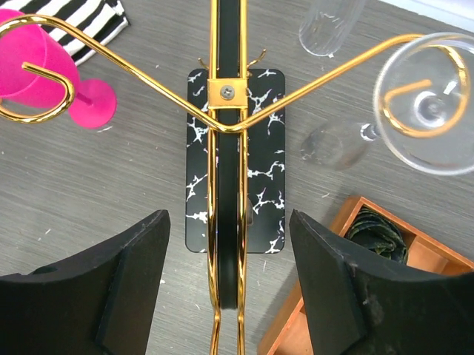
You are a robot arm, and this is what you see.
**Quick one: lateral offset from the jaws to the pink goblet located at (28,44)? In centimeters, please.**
About 21.1 centimeters left, I think.

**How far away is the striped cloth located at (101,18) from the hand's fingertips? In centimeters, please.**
About 41.8 centimeters.

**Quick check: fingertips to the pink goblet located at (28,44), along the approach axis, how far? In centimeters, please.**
22.0 centimeters.

